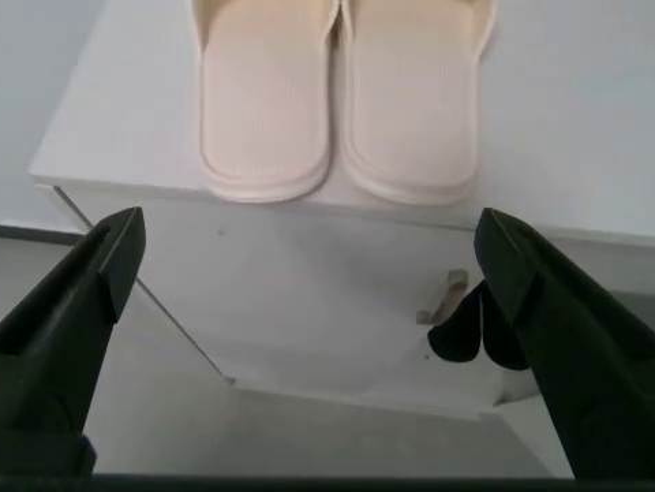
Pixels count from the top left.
what depth is the surface at 547,116 at
A) 28.3 cm B) 54.8 cm
A

Depth check: is the surface at 210,278 in front of the surface at 296,77 from the camera's point of view?
A) No B) Yes
A

The surface at 133,407 and the surface at 561,194: which of them is farther from the lens?
A) the surface at 133,407 B) the surface at 561,194
A

Give the depth of the surface at 270,234 relative to the camera.
A) 17.2 cm B) 10.8 cm C) 43.7 cm D) 27.5 cm
D

Less than 72 cm between the lens and the surface at 288,248?
A) Yes B) No
A

